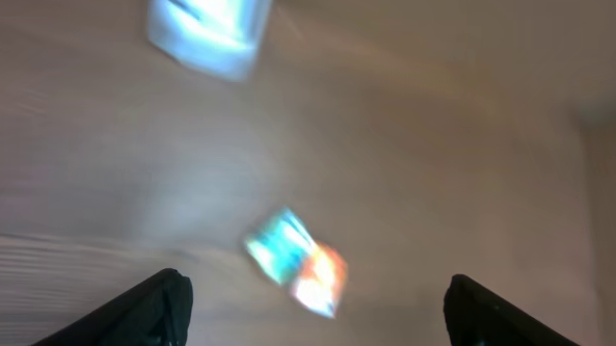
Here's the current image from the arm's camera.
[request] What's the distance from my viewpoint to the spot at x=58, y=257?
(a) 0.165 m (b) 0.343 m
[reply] b
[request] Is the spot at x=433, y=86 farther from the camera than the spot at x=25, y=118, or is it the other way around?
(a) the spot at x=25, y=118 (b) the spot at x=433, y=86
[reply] b
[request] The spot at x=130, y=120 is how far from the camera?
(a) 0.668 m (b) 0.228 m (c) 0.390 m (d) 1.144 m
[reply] c
